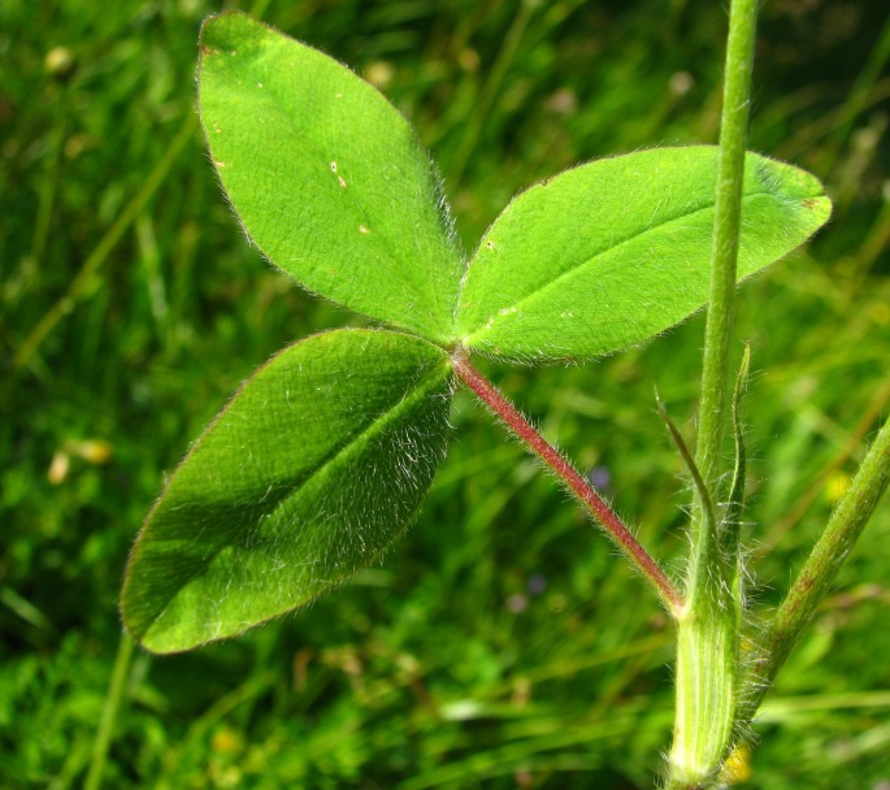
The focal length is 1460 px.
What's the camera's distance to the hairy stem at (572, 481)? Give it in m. 0.106
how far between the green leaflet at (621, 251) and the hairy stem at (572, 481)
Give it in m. 0.024
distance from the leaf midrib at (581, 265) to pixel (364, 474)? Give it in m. 0.026
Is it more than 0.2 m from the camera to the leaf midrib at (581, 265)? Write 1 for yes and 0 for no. 0
